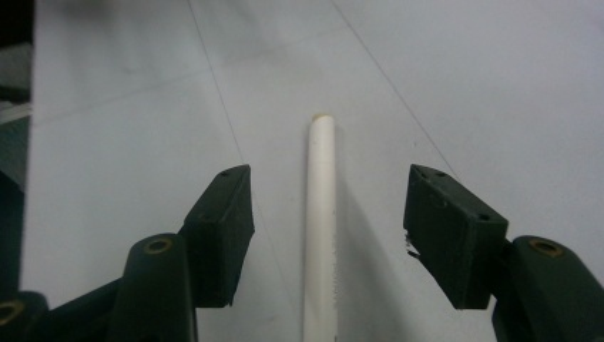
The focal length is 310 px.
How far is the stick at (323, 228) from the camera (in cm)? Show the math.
True size ≈ 1.2 cm
Opposite edges: (305, 228), (335, 228)
Size in pixels = 335 - 305 = 30 px
Depth = focal length * true size / size in pixels = 310 * 1.2 / 30 = 12.4 cm
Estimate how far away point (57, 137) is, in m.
0.165
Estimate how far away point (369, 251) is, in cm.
13.2
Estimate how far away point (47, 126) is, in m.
0.169
